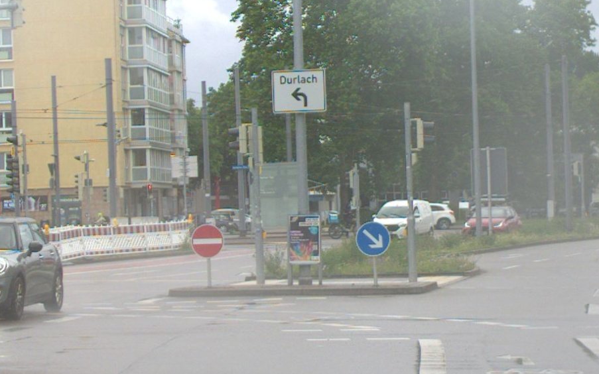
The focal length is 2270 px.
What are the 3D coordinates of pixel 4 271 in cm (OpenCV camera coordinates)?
(-414, 118, 3190)

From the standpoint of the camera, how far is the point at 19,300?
31824 millimetres

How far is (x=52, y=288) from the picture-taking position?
32462mm

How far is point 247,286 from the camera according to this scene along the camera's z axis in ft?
130

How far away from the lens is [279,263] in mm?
45068

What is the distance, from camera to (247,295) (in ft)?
132

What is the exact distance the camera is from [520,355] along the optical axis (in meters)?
23.5

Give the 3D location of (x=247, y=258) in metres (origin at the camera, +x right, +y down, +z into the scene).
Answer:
(-0.93, 1.25, 40.22)

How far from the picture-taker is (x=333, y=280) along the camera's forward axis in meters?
39.9

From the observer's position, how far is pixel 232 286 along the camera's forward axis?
39.7 metres

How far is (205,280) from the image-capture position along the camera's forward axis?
3995 cm
